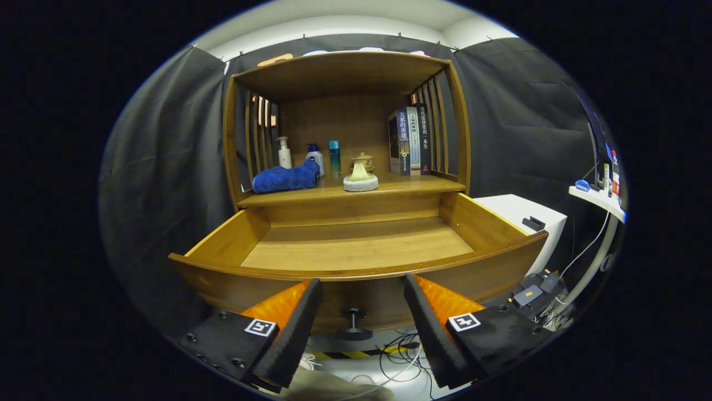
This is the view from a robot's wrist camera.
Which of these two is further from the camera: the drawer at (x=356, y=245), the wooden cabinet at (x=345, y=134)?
the wooden cabinet
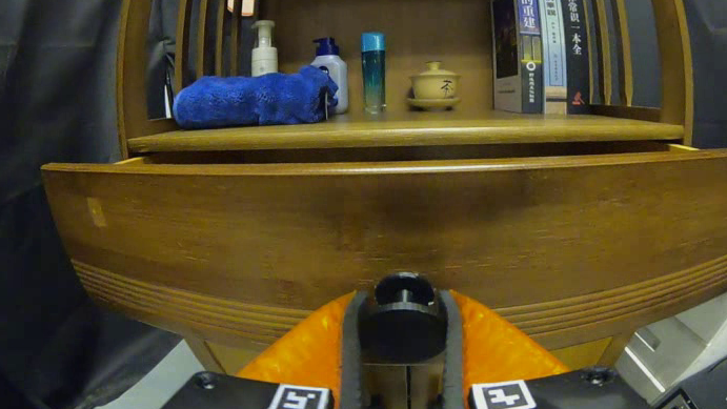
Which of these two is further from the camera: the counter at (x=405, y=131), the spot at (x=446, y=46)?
the spot at (x=446, y=46)
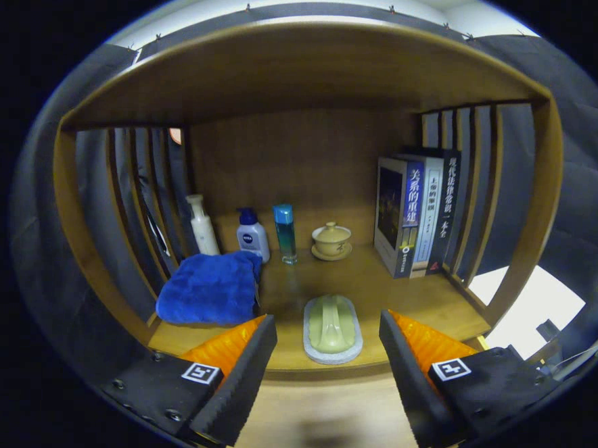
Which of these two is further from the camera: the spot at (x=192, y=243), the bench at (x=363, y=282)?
the spot at (x=192, y=243)
